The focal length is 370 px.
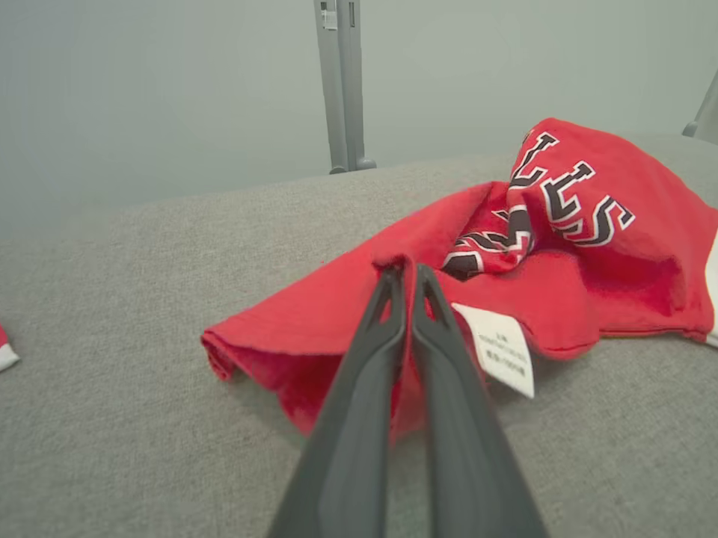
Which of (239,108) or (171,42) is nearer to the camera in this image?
(171,42)

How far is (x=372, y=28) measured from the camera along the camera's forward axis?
56.4 cm

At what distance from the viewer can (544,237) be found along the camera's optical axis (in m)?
0.20

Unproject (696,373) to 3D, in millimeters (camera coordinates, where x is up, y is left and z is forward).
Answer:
(-56, -179, 173)

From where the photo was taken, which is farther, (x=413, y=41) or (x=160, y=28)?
(x=413, y=41)

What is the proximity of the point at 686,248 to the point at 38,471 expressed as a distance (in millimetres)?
341

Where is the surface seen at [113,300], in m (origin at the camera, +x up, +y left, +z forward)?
(-0.019, 0.146, 0.232)

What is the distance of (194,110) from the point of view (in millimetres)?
559

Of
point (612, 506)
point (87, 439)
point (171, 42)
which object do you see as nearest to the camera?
point (612, 506)

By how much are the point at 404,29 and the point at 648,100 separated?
2.171 ft

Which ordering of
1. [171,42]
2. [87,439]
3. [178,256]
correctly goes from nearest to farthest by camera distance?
[87,439], [178,256], [171,42]

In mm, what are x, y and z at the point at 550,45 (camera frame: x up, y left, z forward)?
(437, -373, 654)

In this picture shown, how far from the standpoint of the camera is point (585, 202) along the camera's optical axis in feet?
0.60

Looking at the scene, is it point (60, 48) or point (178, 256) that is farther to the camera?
point (60, 48)

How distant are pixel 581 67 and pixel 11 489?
3.152 feet

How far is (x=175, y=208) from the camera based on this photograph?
0.32m

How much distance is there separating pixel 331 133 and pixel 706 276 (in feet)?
1.91

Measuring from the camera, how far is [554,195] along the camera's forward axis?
0.612ft

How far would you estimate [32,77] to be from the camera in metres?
0.47

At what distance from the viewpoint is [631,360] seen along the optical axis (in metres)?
0.18

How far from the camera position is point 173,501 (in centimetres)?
14.8

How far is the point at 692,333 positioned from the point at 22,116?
0.74 m

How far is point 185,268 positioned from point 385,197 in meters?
0.16
